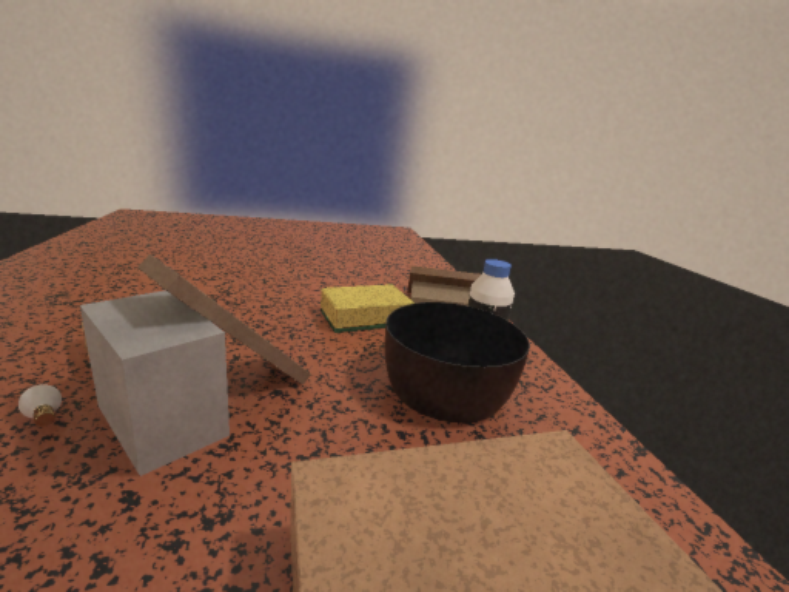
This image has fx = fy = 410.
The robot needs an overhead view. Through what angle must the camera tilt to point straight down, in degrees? 69
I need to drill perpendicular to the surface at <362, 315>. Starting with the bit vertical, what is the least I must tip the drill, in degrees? 89
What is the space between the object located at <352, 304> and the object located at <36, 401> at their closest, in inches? 10.4
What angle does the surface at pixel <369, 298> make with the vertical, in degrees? 89
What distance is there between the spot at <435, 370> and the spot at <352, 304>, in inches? 7.7
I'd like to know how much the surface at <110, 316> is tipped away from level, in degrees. 0
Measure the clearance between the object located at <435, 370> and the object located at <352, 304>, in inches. 2.8
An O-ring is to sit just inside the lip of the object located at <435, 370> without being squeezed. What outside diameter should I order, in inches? 5.4
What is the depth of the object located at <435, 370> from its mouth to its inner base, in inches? 2.4
